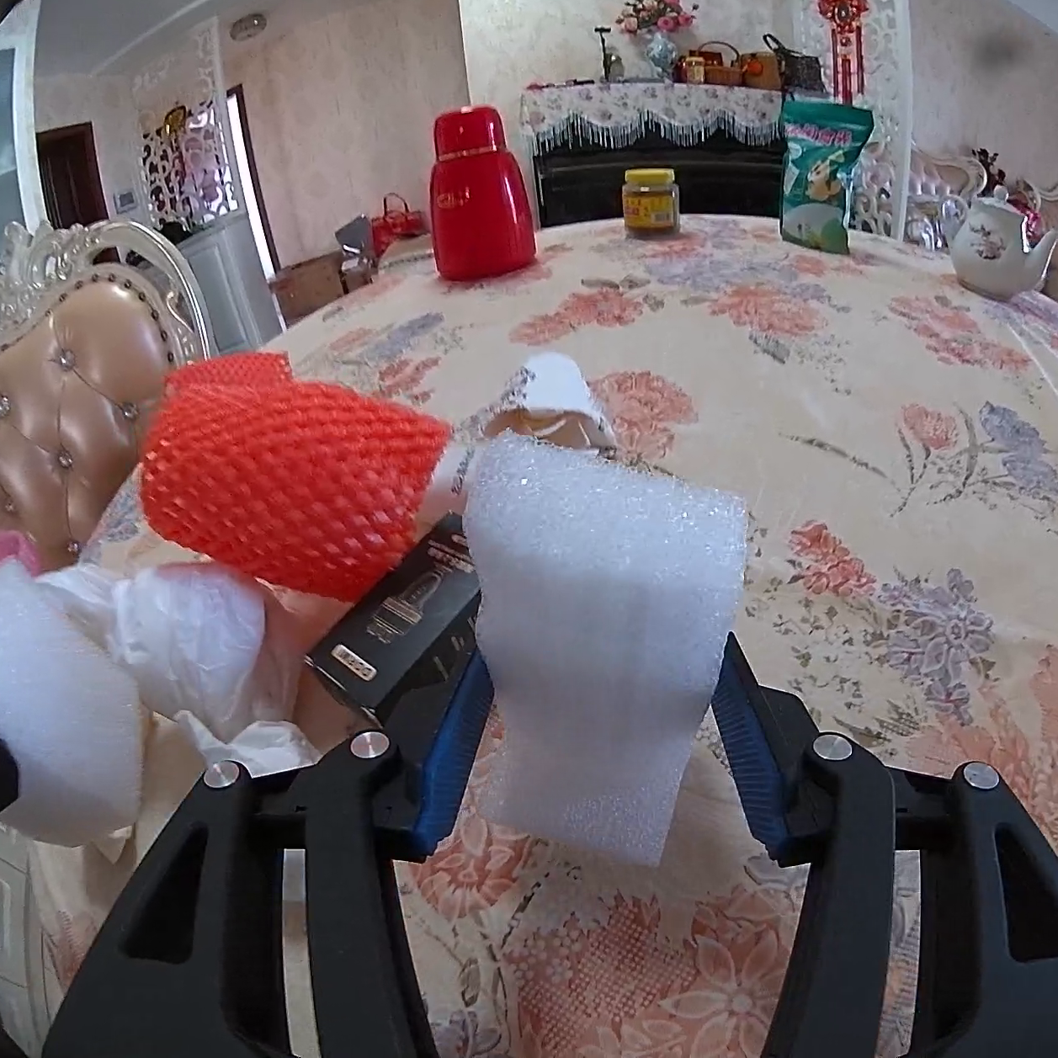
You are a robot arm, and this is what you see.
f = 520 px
> What gripper opening do I need for the white foam block at (608,569)? Reply in plain English.
The white foam block at (608,569): about 4.8 cm.
> Straight-line distance, the dark box at (412,626) to the white foam block at (608,569)? Reply in plain English.
approx 10.1 cm
